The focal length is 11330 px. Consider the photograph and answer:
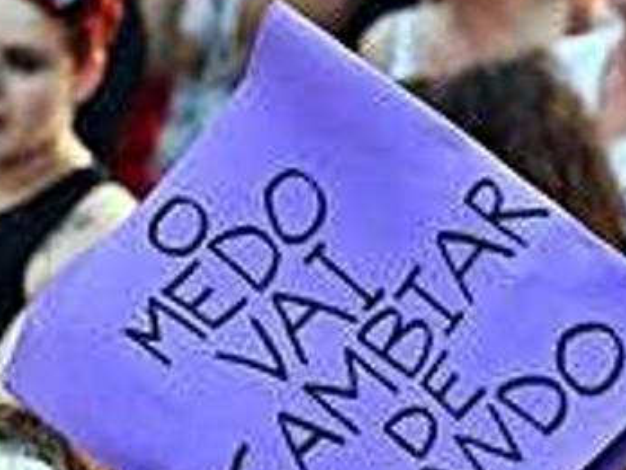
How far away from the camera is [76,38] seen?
18.7 meters

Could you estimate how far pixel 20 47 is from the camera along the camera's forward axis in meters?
18.6

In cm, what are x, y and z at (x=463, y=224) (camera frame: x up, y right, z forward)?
(1, 17, 1300)

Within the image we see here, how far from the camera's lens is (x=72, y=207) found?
1815cm

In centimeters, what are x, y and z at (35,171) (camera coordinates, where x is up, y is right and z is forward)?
(10, -45, 1831)

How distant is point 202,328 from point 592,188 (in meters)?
3.59

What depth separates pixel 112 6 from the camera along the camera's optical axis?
18.8m

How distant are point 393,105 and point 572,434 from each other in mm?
586

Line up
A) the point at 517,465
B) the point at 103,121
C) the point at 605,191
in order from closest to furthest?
the point at 517,465, the point at 605,191, the point at 103,121

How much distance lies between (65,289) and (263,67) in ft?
1.15

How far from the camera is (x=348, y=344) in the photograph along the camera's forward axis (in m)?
13.1

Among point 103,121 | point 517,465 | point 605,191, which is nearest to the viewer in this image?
point 517,465

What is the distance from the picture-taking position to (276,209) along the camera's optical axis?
13245mm

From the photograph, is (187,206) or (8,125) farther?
(8,125)

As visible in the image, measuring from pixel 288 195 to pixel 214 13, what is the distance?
9959 millimetres

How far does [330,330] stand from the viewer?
1312 centimetres

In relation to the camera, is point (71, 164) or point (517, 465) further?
point (71, 164)

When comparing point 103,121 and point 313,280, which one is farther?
point 103,121

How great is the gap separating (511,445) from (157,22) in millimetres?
10066

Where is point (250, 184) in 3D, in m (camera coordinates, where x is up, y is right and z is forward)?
(0.06, -0.07, 13.31)

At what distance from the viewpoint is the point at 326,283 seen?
13.2m

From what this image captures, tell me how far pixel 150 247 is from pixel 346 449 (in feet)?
1.62

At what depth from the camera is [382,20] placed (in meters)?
21.2
